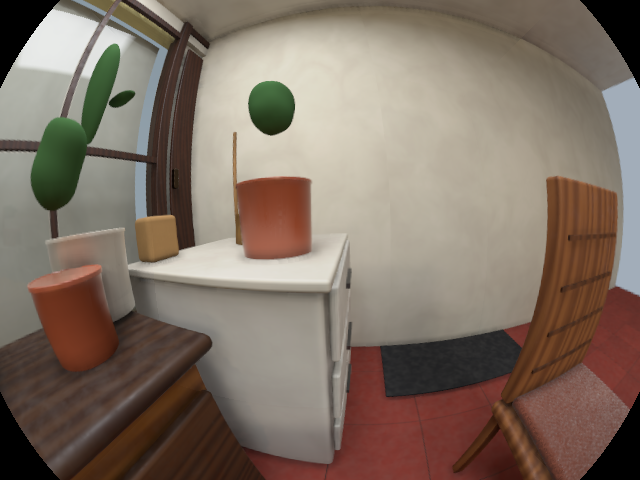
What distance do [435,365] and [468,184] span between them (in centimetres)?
126.1

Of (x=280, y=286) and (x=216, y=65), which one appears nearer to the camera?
(x=280, y=286)

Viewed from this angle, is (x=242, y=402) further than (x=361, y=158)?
No

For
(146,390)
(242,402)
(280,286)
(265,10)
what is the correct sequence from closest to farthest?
(146,390), (280,286), (242,402), (265,10)

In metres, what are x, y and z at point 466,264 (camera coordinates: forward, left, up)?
(1.286, -1.060, -0.177)

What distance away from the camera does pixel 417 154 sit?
1248 millimetres

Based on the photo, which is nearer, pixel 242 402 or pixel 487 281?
pixel 242 402

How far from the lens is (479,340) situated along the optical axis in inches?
48.30

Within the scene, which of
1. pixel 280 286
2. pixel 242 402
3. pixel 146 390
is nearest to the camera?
pixel 146 390

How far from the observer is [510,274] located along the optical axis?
1219 mm

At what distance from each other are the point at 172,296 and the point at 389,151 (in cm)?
140.2

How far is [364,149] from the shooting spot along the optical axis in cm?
130.6

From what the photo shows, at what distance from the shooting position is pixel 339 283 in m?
0.493

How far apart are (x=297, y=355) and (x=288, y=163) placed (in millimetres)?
1250

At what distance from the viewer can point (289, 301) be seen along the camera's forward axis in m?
0.448

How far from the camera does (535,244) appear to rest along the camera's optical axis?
1.138 metres

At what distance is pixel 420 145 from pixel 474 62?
3.572ft

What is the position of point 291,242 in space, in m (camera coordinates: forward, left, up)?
(0.627, 0.084, -0.007)

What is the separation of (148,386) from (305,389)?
0.411 meters

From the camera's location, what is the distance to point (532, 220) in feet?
3.679

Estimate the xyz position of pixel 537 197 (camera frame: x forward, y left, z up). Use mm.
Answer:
(1083, -1805, 353)

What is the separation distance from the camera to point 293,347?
466mm

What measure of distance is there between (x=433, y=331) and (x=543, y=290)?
130.7cm
